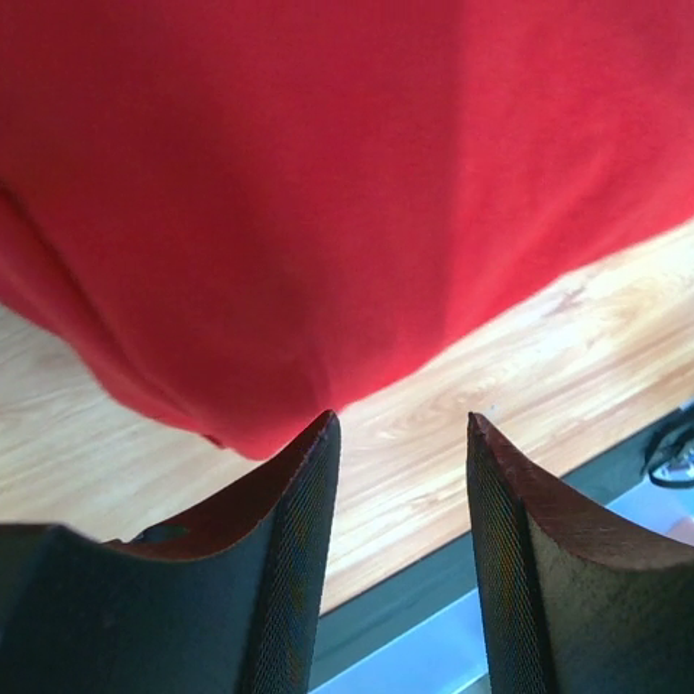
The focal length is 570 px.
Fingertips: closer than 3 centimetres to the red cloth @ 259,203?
Nope
